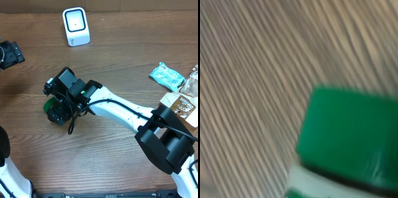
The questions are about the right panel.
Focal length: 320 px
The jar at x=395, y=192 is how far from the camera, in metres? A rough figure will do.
0.08 m
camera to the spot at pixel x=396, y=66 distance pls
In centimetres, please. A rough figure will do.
14 cm
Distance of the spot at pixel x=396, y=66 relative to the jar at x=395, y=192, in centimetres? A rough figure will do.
8 cm
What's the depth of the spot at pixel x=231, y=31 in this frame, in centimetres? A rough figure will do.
19 cm
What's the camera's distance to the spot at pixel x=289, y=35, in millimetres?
173 mm
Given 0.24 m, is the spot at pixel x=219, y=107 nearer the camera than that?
yes
